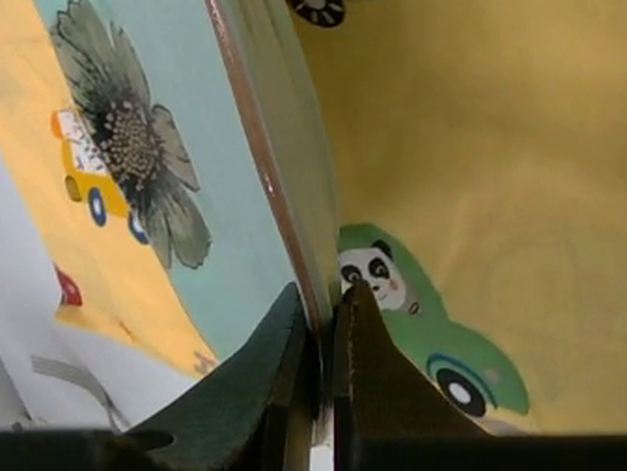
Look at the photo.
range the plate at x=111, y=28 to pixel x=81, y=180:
0.143 metres.
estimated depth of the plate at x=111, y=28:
0.230 metres.
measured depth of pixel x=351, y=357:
0.102 metres.
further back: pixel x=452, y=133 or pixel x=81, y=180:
Pixel x=81, y=180.
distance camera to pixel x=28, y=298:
0.539 metres.
